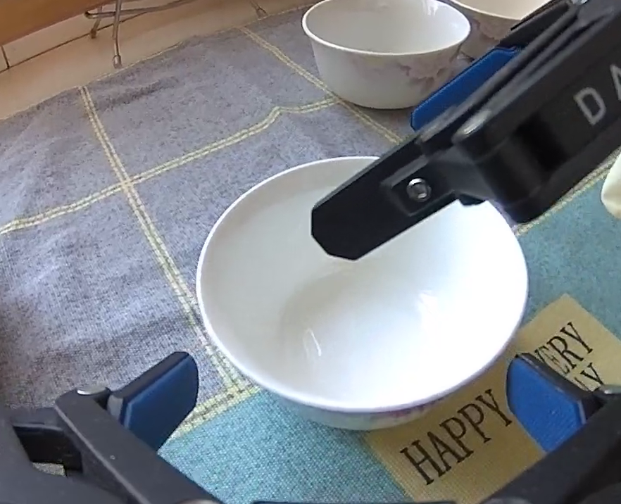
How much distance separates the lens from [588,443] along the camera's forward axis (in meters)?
0.07

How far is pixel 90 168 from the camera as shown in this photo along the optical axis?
306 mm

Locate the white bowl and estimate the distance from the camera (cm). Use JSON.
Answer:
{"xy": [363, 291], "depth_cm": 19.7}

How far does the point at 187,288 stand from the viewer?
0.24 m

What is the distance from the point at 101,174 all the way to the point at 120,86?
0.11m

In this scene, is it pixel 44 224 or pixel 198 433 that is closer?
pixel 198 433

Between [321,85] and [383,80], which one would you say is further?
[321,85]

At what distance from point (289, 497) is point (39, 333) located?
0.14 meters

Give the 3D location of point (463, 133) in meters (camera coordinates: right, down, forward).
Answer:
(0.027, -0.021, 0.090)

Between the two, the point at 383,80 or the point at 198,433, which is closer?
the point at 198,433

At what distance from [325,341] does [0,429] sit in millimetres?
120

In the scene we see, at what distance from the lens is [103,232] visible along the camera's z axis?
268 mm

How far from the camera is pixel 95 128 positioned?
338 mm

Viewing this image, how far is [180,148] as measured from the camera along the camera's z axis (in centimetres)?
31.4

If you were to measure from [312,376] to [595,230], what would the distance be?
0.582ft

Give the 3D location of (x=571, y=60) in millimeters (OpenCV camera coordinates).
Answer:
(45, -33, 79)

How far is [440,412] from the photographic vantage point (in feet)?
0.62

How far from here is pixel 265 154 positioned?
0.30 metres
